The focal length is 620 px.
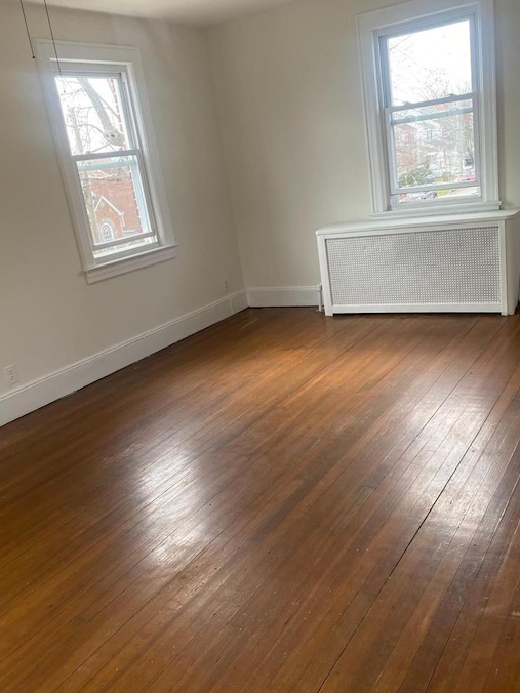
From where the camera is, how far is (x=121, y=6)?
460 cm

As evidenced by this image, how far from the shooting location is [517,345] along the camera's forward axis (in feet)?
13.2

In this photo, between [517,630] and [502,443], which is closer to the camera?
[517,630]

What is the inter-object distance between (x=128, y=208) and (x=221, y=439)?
8.33 feet

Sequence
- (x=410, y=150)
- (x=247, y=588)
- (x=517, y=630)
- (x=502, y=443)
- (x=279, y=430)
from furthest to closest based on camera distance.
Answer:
(x=410, y=150)
(x=279, y=430)
(x=502, y=443)
(x=247, y=588)
(x=517, y=630)

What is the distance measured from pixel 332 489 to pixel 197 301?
336 centimetres

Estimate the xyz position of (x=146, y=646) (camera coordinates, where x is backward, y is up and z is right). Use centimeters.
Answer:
(-189, -94, -36)

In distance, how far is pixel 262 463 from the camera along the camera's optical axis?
2980 mm

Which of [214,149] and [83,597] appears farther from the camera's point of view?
[214,149]

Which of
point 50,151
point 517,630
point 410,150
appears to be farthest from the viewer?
point 410,150

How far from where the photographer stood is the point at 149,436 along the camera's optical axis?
3507 mm

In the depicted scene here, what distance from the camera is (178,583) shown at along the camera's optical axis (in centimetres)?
217

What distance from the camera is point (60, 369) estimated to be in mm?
4418

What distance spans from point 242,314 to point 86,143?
2199 mm

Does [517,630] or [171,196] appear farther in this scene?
[171,196]

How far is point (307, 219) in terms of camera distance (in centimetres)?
577

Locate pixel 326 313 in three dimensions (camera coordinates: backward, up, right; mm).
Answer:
(-5513, 295, 596)

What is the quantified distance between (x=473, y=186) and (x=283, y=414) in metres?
2.70

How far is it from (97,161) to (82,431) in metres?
2.20

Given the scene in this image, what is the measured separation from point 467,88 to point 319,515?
12.5 ft

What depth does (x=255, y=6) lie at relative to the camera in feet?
16.9

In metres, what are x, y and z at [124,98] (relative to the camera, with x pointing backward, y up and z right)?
(-5.01, 1.98, -1.08)

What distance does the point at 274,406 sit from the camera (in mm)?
3668
